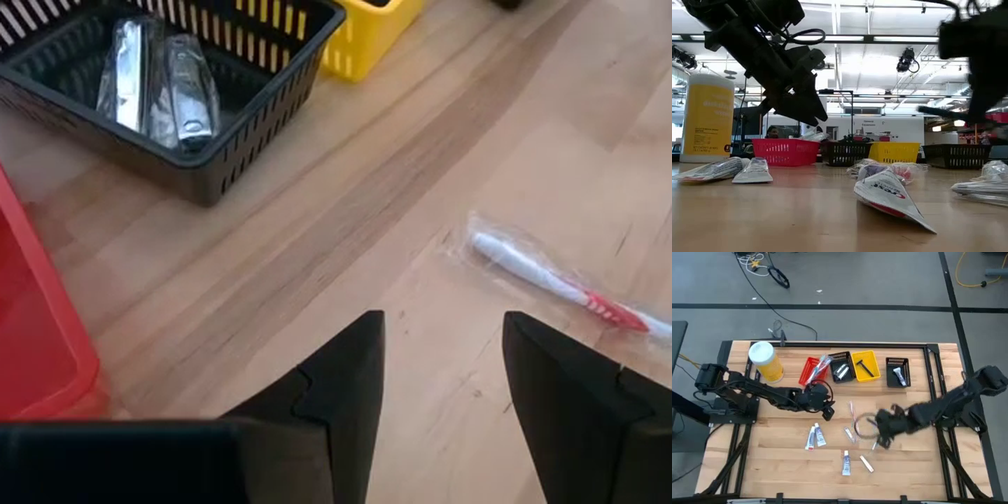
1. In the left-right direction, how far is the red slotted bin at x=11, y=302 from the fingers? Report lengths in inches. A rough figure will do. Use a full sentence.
The side-to-side move that centers the gripper on the red slotted bin at x=11, y=302 is 6 inches to the left.
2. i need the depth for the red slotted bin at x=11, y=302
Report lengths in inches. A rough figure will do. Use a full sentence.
From the viewpoint of this photo, the red slotted bin at x=11, y=302 is 7 inches away.
